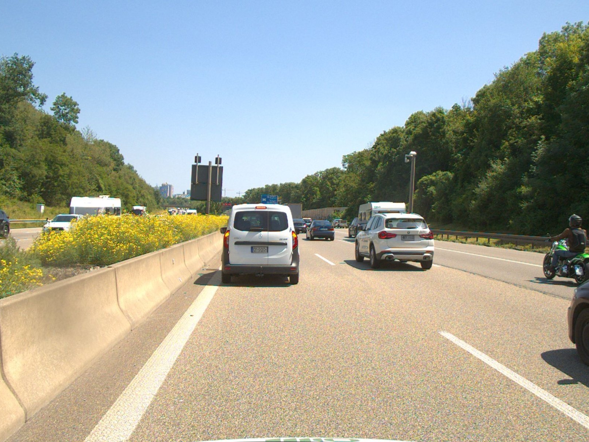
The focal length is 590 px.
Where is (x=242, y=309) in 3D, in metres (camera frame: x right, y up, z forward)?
(-0.87, -1.40, 9.86)

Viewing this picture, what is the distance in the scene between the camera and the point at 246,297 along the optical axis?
11.5m

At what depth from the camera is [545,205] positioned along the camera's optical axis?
4630cm

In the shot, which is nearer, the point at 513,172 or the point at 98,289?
the point at 98,289

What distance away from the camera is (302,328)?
8.31 m

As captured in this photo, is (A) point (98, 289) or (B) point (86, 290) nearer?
(B) point (86, 290)

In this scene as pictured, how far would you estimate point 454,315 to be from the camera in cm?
968

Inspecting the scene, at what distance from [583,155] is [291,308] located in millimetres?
38904

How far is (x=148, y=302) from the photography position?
914 centimetres

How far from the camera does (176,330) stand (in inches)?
314

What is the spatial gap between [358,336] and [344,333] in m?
0.25

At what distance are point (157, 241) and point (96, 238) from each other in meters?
1.55

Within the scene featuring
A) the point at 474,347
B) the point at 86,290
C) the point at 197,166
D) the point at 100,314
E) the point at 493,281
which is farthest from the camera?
the point at 197,166

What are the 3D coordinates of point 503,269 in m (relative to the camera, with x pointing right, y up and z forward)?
(6.46, -1.44, 18.60)

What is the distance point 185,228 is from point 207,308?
285 inches

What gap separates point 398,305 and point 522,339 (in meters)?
2.97

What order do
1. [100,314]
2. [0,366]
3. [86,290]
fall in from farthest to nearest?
1. [100,314]
2. [86,290]
3. [0,366]

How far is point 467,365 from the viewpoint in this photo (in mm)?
6319

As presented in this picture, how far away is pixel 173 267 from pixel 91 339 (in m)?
6.56

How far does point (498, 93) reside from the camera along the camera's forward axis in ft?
204

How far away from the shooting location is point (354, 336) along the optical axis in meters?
7.72

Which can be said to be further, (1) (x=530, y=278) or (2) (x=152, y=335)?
(1) (x=530, y=278)

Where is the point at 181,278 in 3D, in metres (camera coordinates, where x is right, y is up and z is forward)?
(-2.42, -1.18, 12.69)
